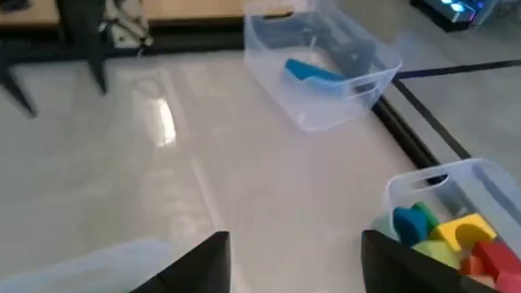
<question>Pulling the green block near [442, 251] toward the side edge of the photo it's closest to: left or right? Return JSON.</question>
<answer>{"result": "right"}</answer>
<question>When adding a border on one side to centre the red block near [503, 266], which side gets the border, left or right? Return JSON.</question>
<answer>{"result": "right"}</answer>
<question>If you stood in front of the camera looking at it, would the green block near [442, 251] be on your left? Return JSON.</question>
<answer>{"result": "yes"}</answer>
